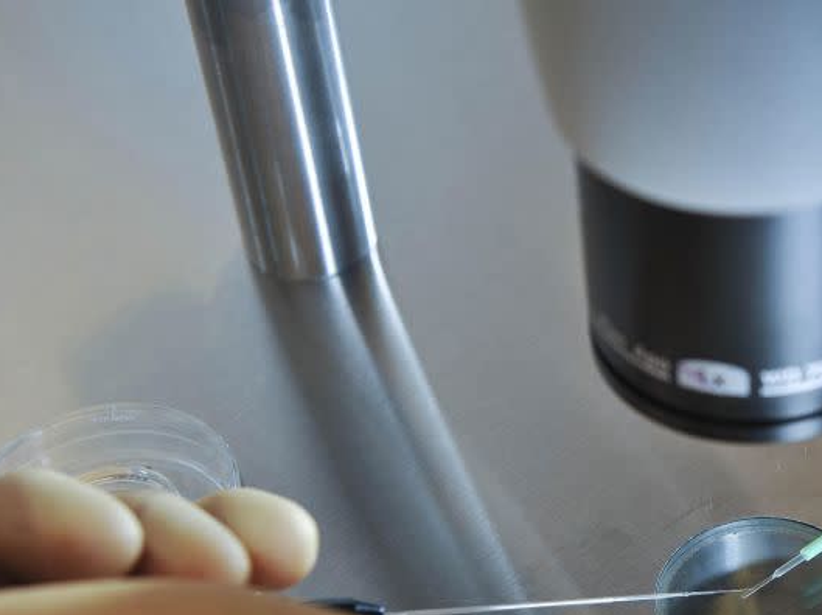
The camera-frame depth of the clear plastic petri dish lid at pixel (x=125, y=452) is 54.2 cm.
